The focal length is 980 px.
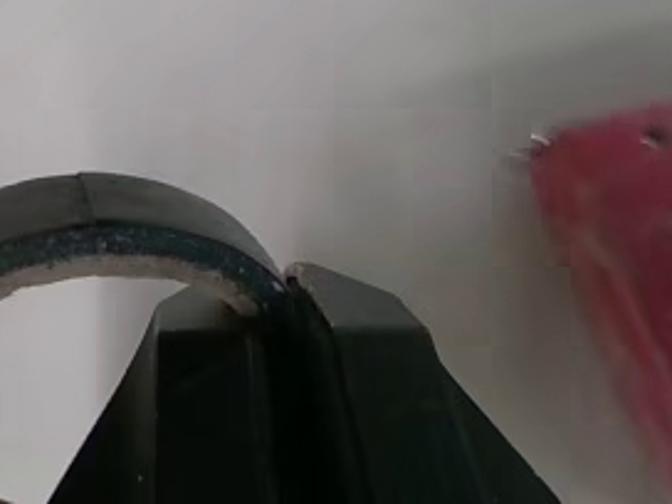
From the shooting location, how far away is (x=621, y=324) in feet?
0.43

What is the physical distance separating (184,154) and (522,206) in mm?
50

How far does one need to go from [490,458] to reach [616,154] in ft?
0.23

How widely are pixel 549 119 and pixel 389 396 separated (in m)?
0.09

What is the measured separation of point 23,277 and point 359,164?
0.08 m

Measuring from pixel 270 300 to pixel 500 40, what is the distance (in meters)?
0.08

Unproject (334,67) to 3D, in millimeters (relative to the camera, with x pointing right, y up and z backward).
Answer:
(-1, 28, -149)

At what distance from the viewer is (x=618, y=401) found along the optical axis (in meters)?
0.14

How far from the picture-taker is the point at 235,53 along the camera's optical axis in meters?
0.15

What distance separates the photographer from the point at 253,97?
146mm

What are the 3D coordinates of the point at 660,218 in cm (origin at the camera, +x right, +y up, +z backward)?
(4.0, 0.4, -13.0)

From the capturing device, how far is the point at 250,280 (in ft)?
0.27

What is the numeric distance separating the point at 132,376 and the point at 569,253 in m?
0.08

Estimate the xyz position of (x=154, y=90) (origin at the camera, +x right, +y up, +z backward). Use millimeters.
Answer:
(-28, 25, -145)

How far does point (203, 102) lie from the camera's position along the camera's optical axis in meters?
0.14

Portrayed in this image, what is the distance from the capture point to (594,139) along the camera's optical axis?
0.13 m

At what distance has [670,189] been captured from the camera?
0.13 meters

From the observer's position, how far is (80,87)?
14.4cm
